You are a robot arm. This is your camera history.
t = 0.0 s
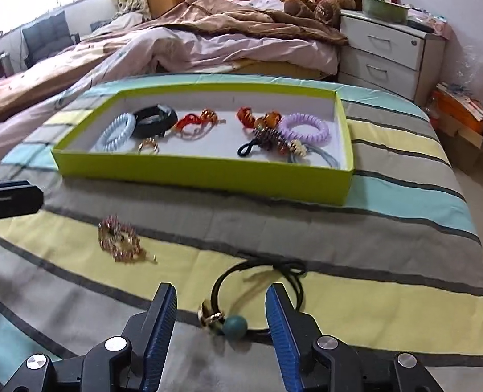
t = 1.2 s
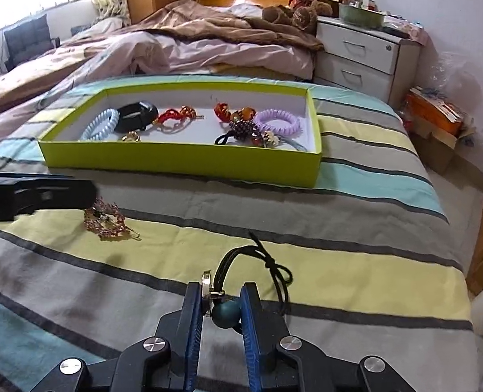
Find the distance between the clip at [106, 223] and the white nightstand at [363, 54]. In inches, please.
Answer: 46.1 inches.
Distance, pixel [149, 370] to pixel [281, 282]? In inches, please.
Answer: 4.1 inches.
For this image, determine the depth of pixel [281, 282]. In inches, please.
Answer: 6.1 inches.
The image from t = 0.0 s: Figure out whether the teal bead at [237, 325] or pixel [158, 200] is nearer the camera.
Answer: The teal bead at [237, 325].
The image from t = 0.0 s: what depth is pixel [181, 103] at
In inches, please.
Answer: 12.9 inches.
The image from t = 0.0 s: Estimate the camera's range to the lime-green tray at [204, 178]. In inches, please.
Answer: 8.2 inches.
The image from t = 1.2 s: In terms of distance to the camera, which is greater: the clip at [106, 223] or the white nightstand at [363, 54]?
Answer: The white nightstand.
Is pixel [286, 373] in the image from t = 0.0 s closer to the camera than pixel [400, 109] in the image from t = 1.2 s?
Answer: Yes.
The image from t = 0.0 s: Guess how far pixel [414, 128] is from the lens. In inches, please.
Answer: 11.3 inches.
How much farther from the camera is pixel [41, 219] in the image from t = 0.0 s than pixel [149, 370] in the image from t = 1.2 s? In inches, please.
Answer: 5.5 inches.
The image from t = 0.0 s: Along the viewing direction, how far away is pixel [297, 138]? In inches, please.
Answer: 10.0 inches.
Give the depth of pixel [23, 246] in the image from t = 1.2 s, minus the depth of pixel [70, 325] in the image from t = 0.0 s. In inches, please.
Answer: 1.3 inches.
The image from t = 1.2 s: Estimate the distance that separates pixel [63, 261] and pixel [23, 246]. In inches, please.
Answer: 2.0 inches.
